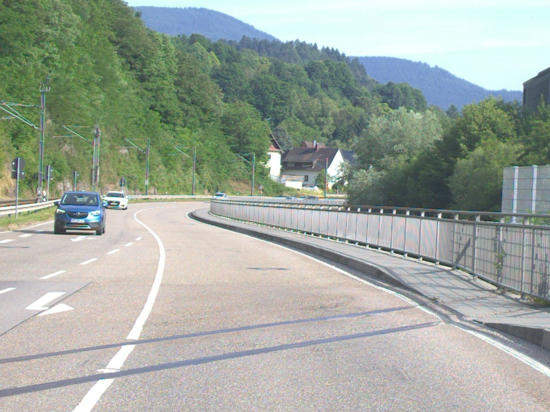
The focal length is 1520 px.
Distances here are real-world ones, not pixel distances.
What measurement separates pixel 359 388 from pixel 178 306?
331 inches

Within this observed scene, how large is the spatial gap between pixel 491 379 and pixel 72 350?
4316mm

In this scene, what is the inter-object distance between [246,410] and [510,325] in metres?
7.39

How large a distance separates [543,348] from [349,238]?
28.7 m

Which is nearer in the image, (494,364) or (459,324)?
(494,364)

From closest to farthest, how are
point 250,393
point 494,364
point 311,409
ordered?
point 311,409
point 250,393
point 494,364

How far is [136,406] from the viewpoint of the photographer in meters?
11.4

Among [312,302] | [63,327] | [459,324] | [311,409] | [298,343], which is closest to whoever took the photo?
[311,409]

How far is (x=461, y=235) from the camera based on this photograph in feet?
104

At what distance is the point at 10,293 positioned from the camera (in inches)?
906

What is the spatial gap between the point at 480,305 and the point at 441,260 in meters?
10.4

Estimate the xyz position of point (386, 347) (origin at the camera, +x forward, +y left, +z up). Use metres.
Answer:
(15.65, -1.15, -1.45)

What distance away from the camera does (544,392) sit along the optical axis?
12345 mm

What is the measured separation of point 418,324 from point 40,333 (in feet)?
15.9

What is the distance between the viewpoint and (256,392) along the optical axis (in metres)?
12.2

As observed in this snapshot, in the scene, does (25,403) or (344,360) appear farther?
(344,360)

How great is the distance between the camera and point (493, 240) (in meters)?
28.0

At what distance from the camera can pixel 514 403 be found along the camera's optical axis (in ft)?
38.2

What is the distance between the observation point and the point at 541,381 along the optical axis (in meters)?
13.0

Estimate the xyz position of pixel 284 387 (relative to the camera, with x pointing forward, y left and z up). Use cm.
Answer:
(1245, -8, -148)

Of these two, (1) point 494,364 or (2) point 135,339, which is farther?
(2) point 135,339

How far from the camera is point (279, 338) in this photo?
54.1ft

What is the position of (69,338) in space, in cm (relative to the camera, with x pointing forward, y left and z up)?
(1620, 218, -139)
